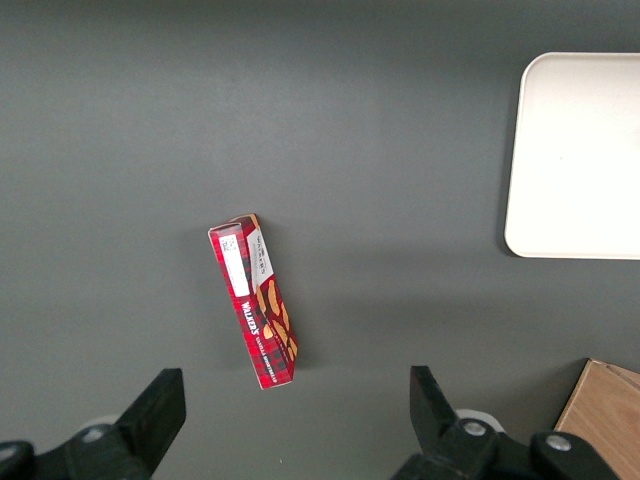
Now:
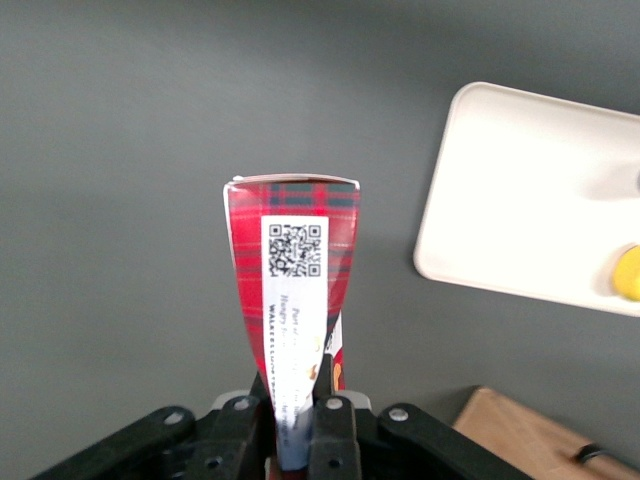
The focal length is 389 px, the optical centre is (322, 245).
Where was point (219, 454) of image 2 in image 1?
on the gripper
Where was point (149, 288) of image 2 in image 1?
hidden
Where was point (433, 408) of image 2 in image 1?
[544, 386]
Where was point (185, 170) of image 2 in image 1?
[271, 191]
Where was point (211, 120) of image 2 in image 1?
[289, 140]
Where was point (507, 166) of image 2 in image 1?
[587, 131]
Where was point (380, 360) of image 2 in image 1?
[483, 345]
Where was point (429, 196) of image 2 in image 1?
[510, 175]
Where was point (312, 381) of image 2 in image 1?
moved
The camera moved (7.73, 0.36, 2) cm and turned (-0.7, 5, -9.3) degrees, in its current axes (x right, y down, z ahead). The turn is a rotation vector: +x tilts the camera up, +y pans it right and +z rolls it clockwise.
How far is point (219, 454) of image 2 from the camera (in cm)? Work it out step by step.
In image 1: it moves with the camera, so can't triangulate
Estimated depth ≈ 8.8 cm
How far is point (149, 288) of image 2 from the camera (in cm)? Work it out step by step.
In image 1: hidden, so can't triangulate
Estimated depth ≈ 54.8 cm
